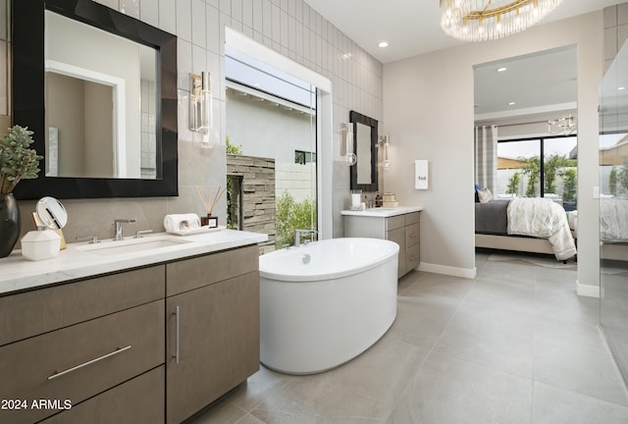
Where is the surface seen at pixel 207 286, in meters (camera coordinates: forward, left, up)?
(1.51, 0.50, -0.35)

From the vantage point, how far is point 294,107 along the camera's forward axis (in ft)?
10.8

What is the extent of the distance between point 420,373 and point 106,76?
246 cm

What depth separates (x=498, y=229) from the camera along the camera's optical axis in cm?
520

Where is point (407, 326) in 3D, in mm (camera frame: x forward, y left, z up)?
(2645, -767, -936)

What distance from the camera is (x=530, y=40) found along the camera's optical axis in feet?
11.8

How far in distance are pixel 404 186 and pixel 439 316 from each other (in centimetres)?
208

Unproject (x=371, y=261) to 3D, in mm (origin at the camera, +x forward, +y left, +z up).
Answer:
(2275, -404, -349)

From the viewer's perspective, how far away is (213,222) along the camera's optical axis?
2.06 m

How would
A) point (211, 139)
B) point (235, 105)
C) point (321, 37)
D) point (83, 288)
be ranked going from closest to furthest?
point (83, 288), point (211, 139), point (235, 105), point (321, 37)

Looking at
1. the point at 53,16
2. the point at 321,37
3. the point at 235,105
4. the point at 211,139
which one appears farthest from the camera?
the point at 321,37

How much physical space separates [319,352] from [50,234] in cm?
148

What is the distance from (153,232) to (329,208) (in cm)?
198

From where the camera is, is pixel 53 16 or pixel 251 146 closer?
pixel 53 16

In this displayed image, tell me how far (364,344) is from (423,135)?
3.06 metres

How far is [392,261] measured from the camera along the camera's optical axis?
8.47 ft

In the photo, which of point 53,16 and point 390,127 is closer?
point 53,16

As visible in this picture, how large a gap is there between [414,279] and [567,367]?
2.03 m

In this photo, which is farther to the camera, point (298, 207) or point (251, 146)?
point (298, 207)

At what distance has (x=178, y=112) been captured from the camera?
2025 millimetres

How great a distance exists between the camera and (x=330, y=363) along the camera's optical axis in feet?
6.50

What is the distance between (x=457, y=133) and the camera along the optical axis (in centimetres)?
405

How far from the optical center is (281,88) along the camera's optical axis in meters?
3.11
